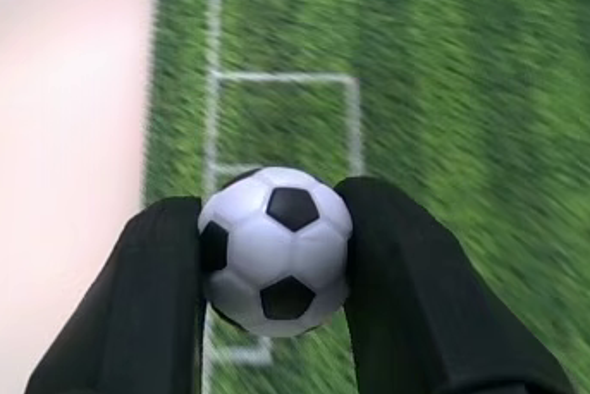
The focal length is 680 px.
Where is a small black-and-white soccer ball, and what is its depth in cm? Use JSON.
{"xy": [279, 250], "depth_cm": 8.4}
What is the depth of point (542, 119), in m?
0.14
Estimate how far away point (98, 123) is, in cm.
14.8
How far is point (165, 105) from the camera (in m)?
0.15
